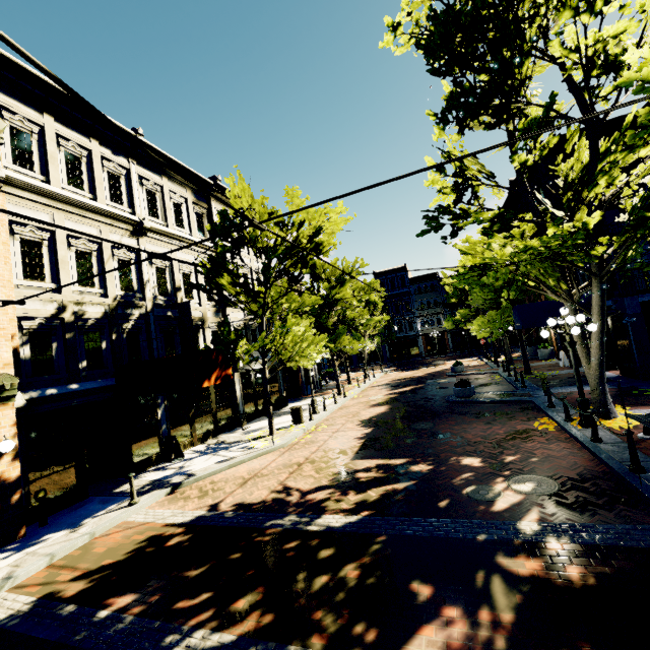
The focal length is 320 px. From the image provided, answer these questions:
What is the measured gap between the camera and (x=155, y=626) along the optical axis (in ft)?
16.2

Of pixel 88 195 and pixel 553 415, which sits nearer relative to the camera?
pixel 553 415

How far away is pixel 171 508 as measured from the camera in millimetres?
9117

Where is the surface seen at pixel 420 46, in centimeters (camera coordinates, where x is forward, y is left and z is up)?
(948, -280, 813)

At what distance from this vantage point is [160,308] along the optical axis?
48.1 ft

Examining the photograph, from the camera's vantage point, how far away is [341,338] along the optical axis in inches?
921

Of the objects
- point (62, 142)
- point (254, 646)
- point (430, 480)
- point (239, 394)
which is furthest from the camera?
point (239, 394)

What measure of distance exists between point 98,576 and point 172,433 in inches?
321

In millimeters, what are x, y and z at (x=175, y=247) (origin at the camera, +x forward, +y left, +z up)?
(16062, 7404, 3840)

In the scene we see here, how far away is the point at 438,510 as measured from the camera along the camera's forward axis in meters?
6.89

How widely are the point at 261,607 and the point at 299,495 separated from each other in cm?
373

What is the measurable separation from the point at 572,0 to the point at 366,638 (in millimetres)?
13092

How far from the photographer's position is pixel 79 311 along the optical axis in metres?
11.3

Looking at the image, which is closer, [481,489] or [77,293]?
[481,489]

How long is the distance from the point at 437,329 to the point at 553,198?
30.3 m

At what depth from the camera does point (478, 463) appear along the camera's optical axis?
8.86 metres

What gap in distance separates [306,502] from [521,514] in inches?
187

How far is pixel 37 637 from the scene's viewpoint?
16.6 ft

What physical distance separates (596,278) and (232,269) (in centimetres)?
1742

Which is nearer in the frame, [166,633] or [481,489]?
[166,633]

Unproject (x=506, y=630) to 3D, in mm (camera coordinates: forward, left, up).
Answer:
(3986, -2224, -3743)

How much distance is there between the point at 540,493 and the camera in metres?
6.91

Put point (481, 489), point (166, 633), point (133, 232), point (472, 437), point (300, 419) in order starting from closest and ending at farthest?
point (166, 633) < point (481, 489) < point (472, 437) < point (133, 232) < point (300, 419)
